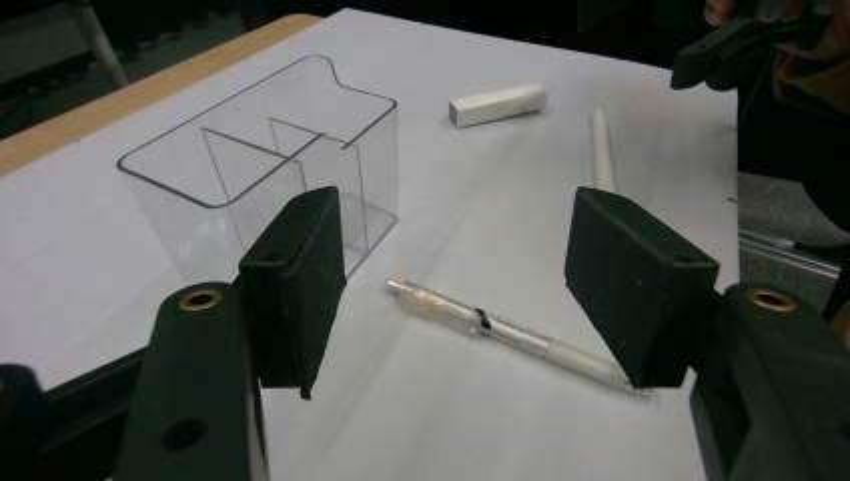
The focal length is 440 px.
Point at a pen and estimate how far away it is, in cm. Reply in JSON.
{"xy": [462, 317], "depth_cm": 24.1}
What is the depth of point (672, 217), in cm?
31.0
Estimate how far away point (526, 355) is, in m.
0.230
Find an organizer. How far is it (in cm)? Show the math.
Location: (295, 135)
Opposite edges: (168, 253), (396, 126)
Apparent size = √((396 − 168)² + (253 − 126)²) = 261 px
Real size ≈ 13.2 cm
Depth = focal length × real size ÷ apparent size = 440 × 13.2 ÷ 261 = 22.3 cm
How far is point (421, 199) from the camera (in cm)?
32.1
